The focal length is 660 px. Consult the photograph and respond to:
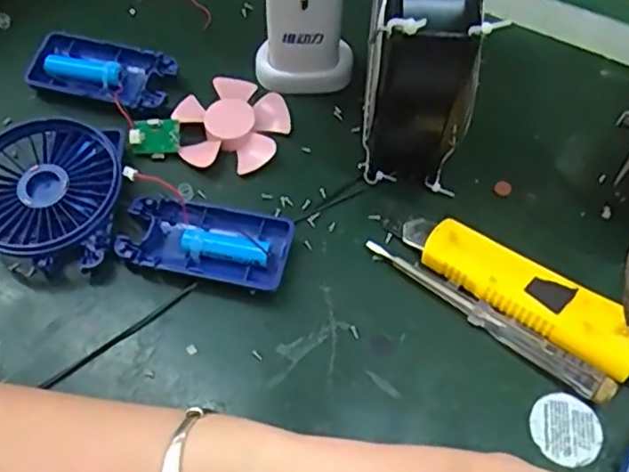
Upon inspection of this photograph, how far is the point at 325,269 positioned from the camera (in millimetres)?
370

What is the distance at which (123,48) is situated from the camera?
16.98 inches

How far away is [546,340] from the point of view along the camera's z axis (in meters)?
0.34

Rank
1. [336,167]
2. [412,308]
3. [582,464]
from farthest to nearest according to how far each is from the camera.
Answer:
[336,167] > [412,308] > [582,464]

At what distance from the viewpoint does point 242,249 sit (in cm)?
35.9

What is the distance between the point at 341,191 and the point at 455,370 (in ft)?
0.40

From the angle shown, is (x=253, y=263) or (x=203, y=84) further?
(x=203, y=84)

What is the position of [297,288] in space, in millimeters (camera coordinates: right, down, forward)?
(-9, 29, 365)

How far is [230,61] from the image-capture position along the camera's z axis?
1.438ft

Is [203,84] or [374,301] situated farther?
[203,84]

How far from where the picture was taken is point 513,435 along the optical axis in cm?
32.6

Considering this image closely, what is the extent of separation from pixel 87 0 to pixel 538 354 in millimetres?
391

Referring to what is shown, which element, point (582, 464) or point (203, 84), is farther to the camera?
point (203, 84)

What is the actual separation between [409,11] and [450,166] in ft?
0.38

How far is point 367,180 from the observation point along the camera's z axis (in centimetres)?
39.4

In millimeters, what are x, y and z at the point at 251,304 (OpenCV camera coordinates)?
(-35, 37, 358)

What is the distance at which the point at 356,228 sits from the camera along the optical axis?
15.03 inches

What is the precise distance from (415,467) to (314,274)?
14.2cm

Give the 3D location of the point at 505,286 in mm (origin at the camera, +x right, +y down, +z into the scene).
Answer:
(98, 26, 346)

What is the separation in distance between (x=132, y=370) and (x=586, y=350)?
227 millimetres

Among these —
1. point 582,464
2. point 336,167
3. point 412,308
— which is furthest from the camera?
point 336,167

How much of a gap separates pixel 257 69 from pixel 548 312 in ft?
0.76

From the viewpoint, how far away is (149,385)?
335 mm
